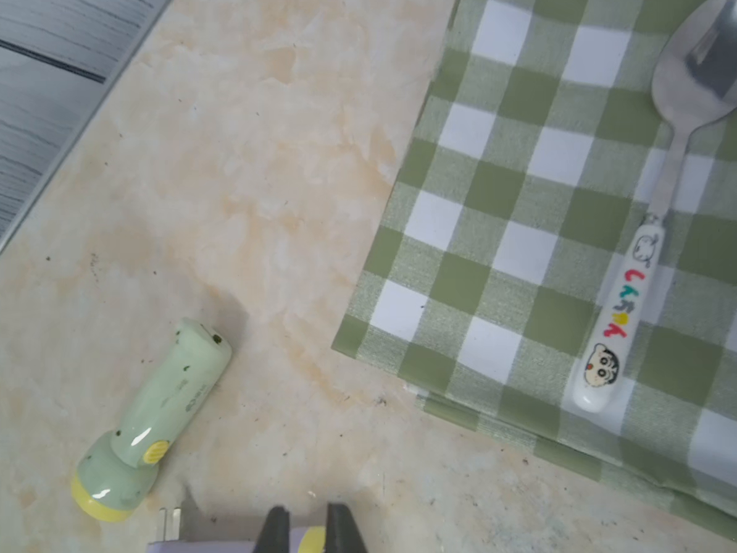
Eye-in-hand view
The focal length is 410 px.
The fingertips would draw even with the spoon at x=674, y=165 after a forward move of 124 mm.
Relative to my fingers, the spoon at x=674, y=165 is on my right.
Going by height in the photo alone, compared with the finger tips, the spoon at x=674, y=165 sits higher.
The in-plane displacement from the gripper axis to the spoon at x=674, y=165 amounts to 160 mm right and 48 mm up.
